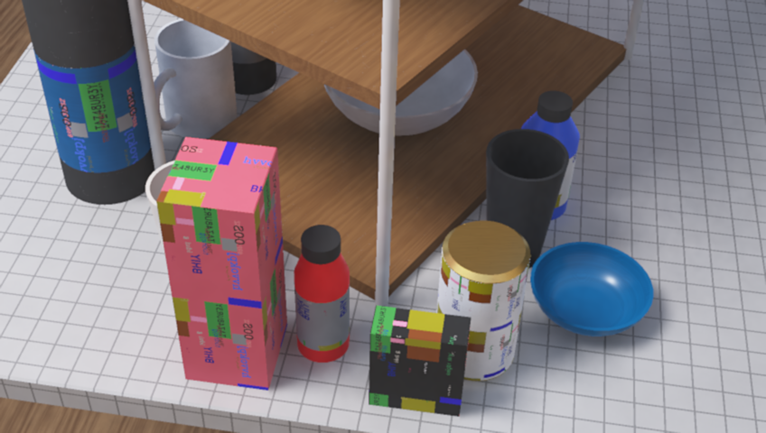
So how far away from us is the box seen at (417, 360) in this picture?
31 in.
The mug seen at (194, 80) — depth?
41 in.
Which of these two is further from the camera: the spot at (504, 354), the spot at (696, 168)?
The spot at (696, 168).
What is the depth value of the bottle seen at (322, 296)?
32 in.
